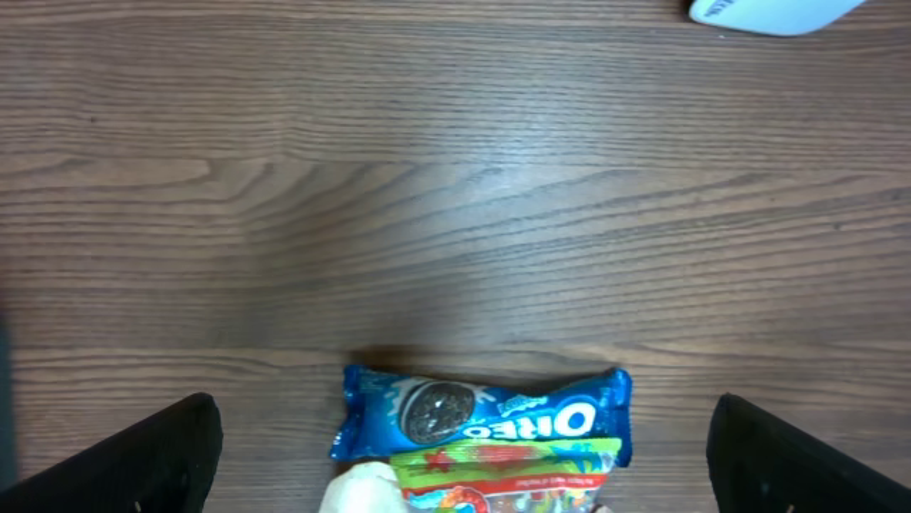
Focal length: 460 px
forward gap from the fingertips along the tool axis to the snack pouch at (413, 413): 13.9 cm
fingertip-to-snack pouch at (413, 413) lateral offset: left 2.7 cm
